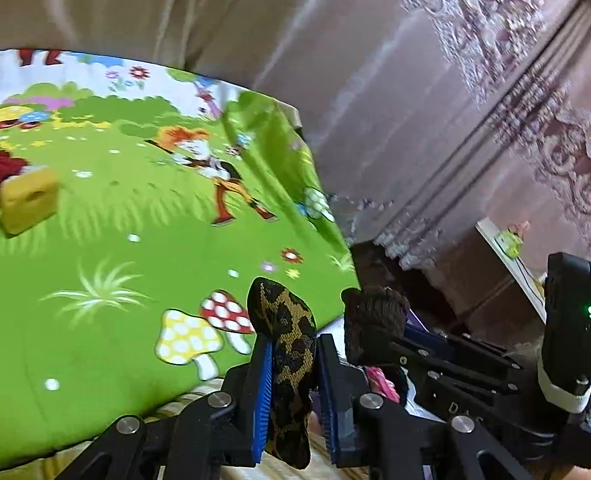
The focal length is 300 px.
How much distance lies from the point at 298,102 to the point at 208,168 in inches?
15.05

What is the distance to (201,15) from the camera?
48.5cm

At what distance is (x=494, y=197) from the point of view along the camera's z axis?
1490mm

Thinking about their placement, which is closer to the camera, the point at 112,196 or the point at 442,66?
the point at 112,196

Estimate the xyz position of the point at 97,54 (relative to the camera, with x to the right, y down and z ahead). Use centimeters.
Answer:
(-40.1, -39.1, 44.0)

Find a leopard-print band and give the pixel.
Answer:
(290, 355)

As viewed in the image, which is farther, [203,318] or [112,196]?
[112,196]

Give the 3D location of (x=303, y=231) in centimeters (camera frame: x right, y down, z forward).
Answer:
(1.2, -1.3, 47.5)

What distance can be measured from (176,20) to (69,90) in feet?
0.827

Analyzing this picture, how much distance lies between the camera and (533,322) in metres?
1.321

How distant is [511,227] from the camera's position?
1288 millimetres

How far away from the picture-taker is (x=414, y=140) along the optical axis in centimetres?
100.6

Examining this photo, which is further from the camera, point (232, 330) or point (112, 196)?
point (112, 196)

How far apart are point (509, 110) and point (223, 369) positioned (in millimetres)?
1785

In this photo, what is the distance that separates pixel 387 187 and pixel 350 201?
0.180 metres

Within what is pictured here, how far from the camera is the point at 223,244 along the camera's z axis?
368 millimetres

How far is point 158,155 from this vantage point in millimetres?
422

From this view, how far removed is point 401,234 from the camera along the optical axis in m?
1.831
